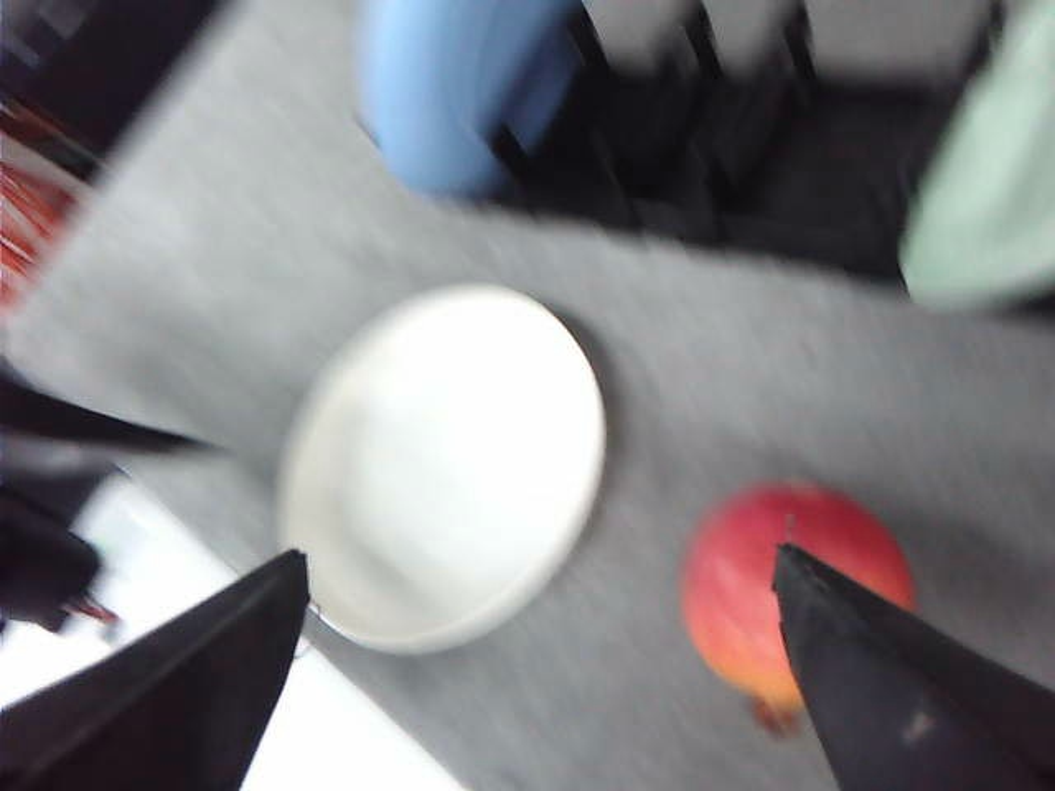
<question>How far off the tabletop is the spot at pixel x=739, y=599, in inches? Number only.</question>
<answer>2.5</answer>
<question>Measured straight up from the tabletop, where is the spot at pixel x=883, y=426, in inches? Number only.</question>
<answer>0.0</answer>
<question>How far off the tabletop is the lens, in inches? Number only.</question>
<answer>13.1</answer>
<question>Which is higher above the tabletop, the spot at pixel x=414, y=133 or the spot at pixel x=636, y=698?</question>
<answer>spot at pixel x=414, y=133</answer>
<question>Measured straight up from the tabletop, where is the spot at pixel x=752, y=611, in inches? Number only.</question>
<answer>2.5</answer>
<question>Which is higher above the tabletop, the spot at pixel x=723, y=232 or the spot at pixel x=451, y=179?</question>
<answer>spot at pixel x=451, y=179</answer>
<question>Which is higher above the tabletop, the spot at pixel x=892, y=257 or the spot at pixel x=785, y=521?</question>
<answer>spot at pixel x=785, y=521</answer>
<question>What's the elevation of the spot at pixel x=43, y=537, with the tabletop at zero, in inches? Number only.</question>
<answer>1.9</answer>
